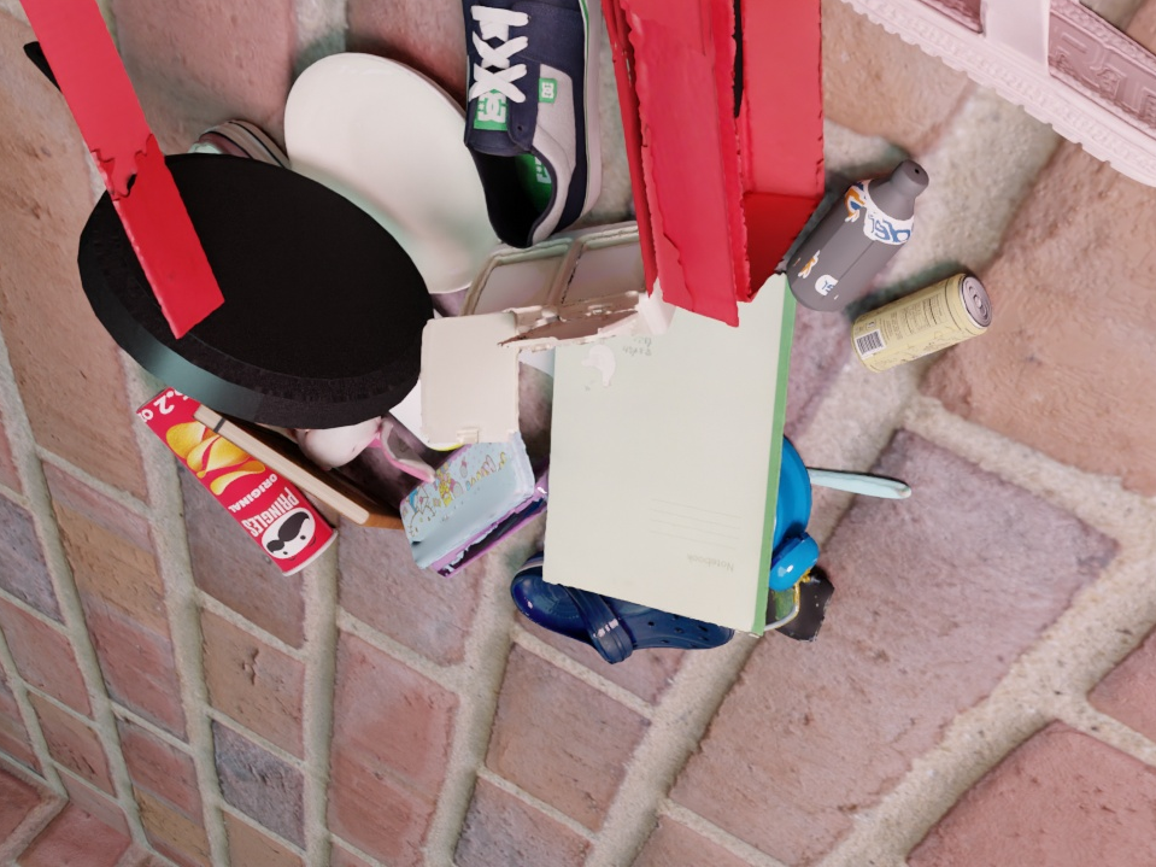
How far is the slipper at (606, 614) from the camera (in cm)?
96.6
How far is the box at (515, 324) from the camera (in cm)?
68.4
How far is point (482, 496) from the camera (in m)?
0.91
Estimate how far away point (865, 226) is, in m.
0.63
